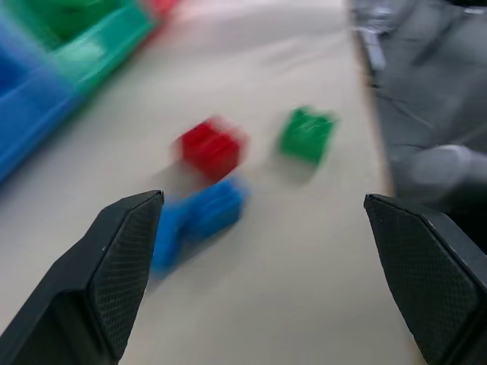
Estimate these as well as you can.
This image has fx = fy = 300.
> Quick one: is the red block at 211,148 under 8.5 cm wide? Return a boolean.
True
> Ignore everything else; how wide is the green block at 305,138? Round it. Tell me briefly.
Somewhere near 3 cm.
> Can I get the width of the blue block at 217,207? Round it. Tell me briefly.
roughly 3 cm
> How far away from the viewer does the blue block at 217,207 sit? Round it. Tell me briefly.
I'd say 16 cm.
